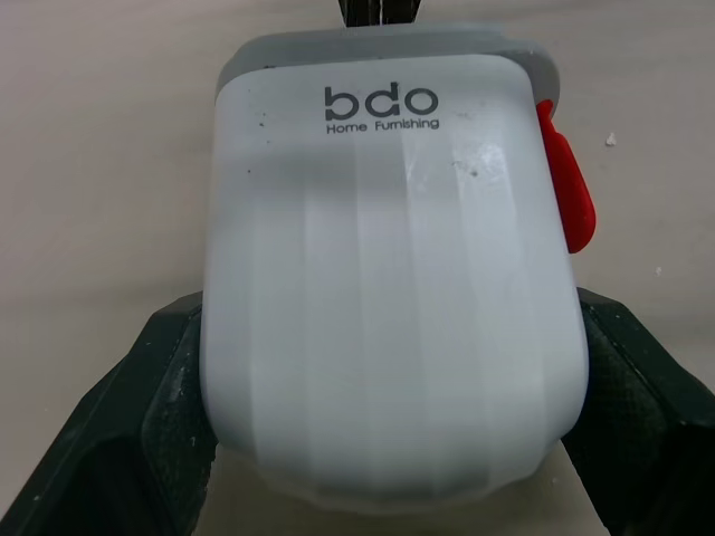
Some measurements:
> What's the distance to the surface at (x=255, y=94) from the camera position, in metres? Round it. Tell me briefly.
The depth is 0.08 metres.
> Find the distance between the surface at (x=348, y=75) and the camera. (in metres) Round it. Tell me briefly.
0.08 metres or so.
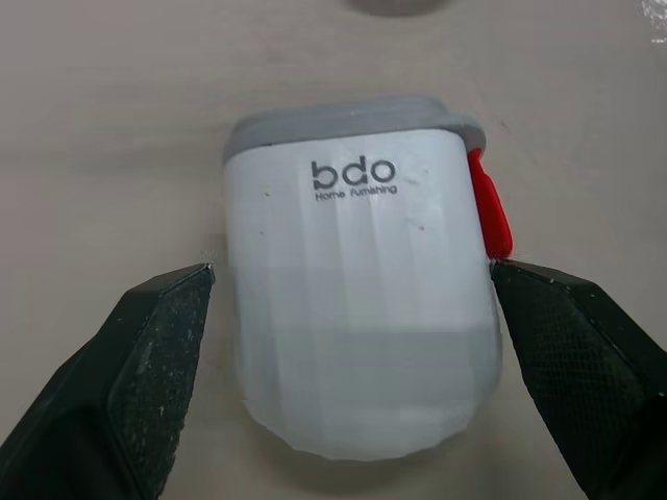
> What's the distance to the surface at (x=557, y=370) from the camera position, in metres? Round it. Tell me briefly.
The depth is 0.08 metres.
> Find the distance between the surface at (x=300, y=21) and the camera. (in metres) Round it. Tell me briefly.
0.16 metres or so.
